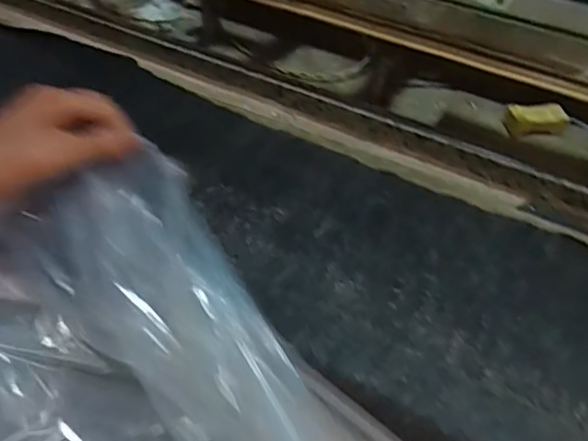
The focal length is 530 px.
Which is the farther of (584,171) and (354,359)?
(584,171)

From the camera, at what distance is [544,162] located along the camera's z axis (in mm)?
450

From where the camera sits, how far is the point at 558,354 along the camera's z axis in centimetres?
35.1

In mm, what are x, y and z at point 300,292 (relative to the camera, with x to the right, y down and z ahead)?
(4, 51, 376)

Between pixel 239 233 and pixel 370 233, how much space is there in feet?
0.33

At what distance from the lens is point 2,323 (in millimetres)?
405

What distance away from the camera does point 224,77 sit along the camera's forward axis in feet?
1.70

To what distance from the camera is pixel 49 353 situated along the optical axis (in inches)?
16.46

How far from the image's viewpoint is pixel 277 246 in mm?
400

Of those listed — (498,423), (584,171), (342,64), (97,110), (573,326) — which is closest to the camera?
(498,423)

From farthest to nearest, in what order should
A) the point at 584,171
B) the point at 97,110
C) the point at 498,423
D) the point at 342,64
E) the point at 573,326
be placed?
1. the point at 342,64
2. the point at 584,171
3. the point at 97,110
4. the point at 573,326
5. the point at 498,423

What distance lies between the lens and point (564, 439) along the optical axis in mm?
308

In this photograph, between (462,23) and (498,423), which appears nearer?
(498,423)

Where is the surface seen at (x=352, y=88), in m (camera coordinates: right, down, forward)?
(0.061, -0.138, 0.561)

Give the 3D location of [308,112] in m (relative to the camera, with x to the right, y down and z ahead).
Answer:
(0.013, -0.100, 0.496)

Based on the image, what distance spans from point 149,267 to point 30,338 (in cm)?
12.3

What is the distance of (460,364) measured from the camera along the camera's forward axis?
1.116ft

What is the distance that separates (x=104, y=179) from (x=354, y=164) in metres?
0.21

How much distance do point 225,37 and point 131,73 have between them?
0.13 meters

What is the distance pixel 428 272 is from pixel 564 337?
9.8cm

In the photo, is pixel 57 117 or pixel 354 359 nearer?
pixel 354 359

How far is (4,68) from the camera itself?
22.28 inches

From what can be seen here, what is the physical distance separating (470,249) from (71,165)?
310mm
